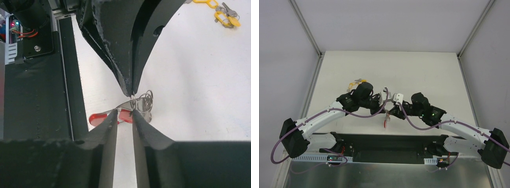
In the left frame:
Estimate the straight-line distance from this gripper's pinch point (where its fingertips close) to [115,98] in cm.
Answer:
17.6

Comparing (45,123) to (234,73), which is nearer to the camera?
(45,123)

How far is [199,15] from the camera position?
38.4 centimetres

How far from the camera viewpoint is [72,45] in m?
0.370

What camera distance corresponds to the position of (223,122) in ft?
0.994

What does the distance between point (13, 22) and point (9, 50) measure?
0.284 feet

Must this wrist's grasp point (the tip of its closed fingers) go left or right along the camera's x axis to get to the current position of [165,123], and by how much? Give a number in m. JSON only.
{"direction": "right", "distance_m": 0.081}

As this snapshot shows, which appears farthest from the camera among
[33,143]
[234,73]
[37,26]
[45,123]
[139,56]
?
[37,26]

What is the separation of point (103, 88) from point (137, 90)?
187mm

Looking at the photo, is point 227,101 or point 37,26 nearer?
point 227,101

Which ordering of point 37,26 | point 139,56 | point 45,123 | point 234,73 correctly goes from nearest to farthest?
point 139,56 < point 45,123 < point 234,73 < point 37,26

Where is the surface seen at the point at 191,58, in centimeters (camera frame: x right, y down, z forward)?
(15.0, -8.5, 34.7)

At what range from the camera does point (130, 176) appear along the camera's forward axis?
27.7 centimetres

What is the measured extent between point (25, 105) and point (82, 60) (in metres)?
0.154

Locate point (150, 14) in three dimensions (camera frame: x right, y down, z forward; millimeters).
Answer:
(13, -43, 81)

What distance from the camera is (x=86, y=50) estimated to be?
36.3 cm

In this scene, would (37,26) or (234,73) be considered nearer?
(234,73)

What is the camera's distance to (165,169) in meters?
0.037

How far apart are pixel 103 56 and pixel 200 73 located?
265 millimetres

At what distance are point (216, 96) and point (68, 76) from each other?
0.322 m

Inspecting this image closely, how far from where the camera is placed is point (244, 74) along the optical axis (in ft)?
1.092

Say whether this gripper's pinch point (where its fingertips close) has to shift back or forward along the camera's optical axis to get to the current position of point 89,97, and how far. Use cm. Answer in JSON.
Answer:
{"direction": "forward", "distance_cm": 17.7}

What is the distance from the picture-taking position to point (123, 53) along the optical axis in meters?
0.103

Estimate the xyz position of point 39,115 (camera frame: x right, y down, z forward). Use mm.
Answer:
(-177, 40, 311)

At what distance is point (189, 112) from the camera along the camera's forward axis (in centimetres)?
31.1

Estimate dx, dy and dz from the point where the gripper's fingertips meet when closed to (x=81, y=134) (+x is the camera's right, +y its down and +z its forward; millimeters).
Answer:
(-88, 59, 155)

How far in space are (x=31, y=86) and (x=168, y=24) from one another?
0.352 metres
